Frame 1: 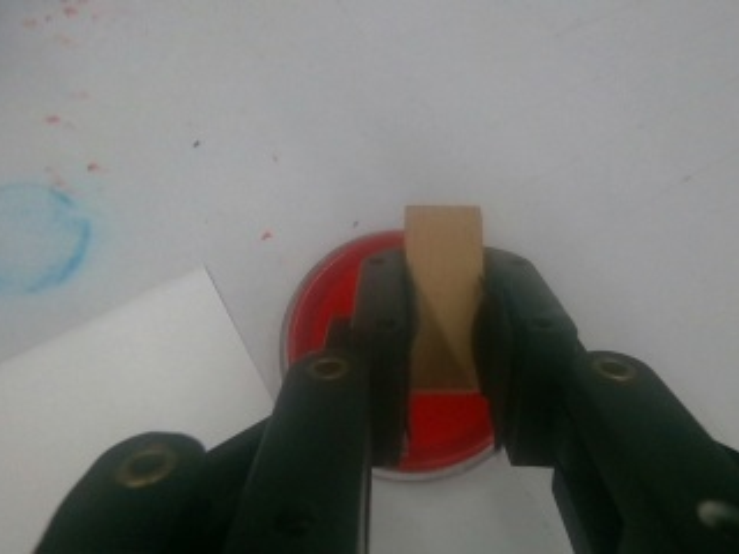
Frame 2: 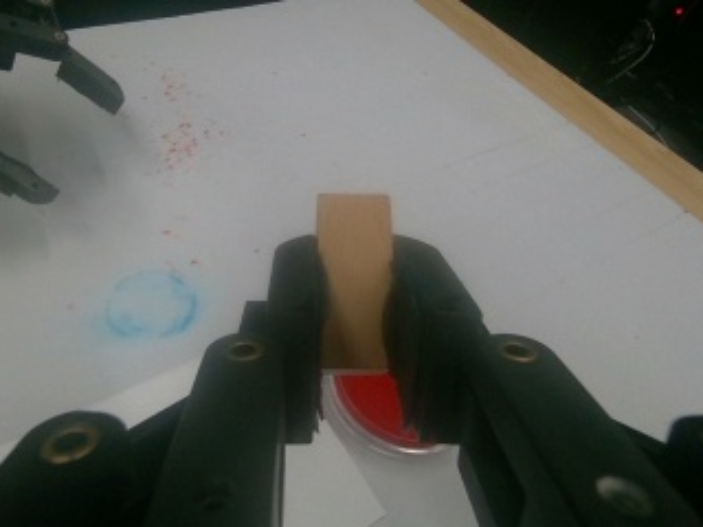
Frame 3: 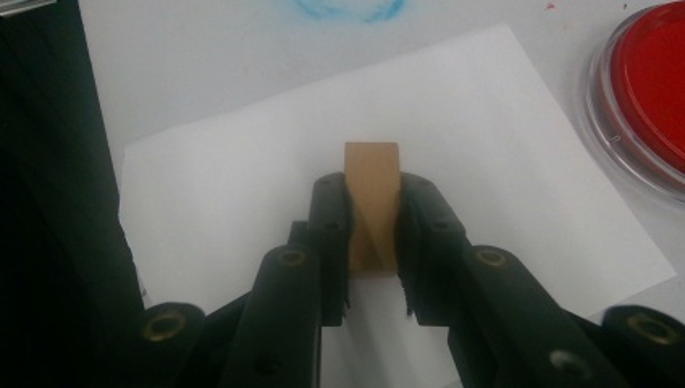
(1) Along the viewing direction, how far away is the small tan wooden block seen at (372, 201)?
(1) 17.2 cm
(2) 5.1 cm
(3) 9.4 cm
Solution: 3
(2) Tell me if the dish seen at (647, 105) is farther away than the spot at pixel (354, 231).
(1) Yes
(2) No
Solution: 1
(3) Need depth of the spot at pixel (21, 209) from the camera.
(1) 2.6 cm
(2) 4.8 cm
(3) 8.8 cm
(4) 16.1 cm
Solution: 4
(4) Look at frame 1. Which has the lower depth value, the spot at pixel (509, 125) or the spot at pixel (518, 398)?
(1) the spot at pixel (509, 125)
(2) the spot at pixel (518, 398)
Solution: 2
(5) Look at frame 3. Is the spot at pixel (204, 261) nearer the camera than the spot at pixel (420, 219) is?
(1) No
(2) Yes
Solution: 1
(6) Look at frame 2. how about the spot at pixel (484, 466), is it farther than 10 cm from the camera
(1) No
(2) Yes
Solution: 1
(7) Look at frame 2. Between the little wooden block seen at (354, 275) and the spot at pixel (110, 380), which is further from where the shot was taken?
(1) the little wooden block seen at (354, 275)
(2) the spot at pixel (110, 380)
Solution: 2
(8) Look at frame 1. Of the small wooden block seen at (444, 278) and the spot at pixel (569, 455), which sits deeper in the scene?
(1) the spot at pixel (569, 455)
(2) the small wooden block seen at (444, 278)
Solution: 2
